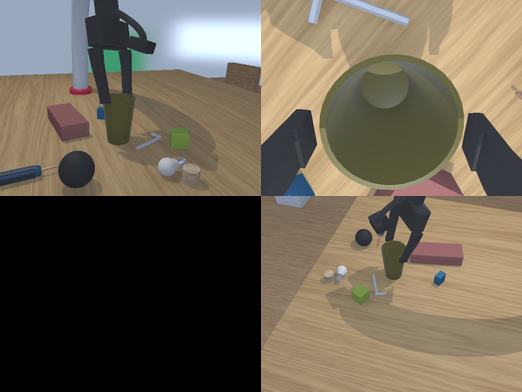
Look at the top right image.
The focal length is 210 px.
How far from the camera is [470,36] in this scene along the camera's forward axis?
0.198 metres

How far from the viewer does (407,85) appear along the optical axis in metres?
0.202

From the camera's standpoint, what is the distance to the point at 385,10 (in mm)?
180

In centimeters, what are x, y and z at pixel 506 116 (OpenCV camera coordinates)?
(12.3, 1.9, 22.3)

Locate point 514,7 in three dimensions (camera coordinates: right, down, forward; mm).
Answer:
(116, -85, 193)

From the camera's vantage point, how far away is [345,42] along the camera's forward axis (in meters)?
0.191

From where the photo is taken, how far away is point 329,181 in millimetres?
228

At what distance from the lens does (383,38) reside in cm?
19.2

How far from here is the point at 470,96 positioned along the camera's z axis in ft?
0.702

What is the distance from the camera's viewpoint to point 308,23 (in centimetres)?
18.5

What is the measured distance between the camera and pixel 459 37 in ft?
0.647

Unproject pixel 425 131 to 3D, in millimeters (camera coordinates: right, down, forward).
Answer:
(23, 22, 143)
